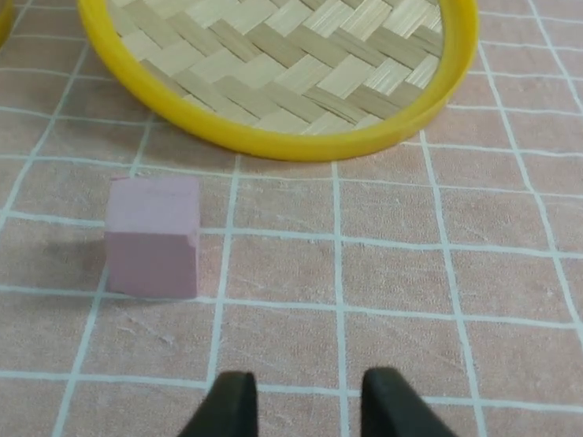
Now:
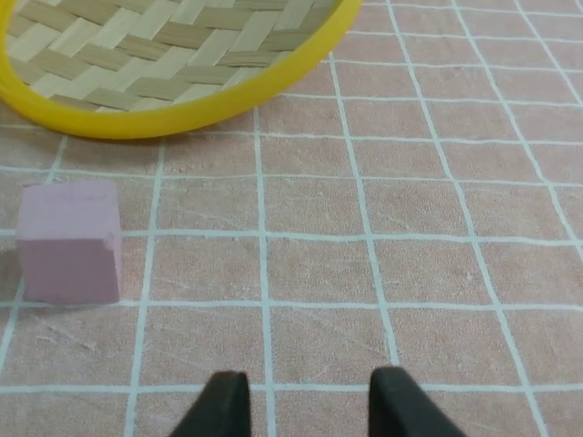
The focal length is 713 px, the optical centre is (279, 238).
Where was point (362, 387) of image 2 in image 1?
[433, 399]
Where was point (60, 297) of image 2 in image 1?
[140, 290]
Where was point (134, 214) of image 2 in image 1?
[211, 212]
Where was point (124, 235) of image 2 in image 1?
[202, 232]
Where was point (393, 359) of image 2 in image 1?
[469, 372]
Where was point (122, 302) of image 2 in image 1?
[199, 299]
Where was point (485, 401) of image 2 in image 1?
[564, 422]
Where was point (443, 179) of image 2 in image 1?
[523, 192]
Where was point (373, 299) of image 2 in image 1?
[448, 310]
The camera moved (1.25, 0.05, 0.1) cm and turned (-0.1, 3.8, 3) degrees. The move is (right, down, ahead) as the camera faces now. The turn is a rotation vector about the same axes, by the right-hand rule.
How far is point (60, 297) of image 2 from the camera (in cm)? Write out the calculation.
Match in image 1: (140, 290)
Lens distortion: small
Corrected for the turn = (140, 290) rotated by (0.1, -3.8, -3) degrees = (93, 298)
Disparity in x = 93 - 60 = 33 px
Pixels from centre = 93 - 279 = -186 px
Depth = (focal length * move right - pixels from centre * move ahead) / disparity = (713 * 1.25 - (-186) * 0.1) / 33 = (891.25 - (-18.6)) / 33 = 909.85 / 33 = 27.6 cm
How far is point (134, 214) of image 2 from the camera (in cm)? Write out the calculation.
Match in image 1: (211, 212)
Lens distortion: small
Corrected for the turn = (211, 212) rotated by (0.1, -3.8, -3) degrees = (162, 215)
Disparity in x = 162 - 134 = 28 px
Pixels from centre = 162 - 279 = -117 px
Depth = (focal length * move right - pixels from centre * move ahead) / disparity = (713 * 1.25 - (-117) * 0.1) / 28 = (891.25 - (-11.7)) / 28 = 902.95 / 28 = 32.2 cm
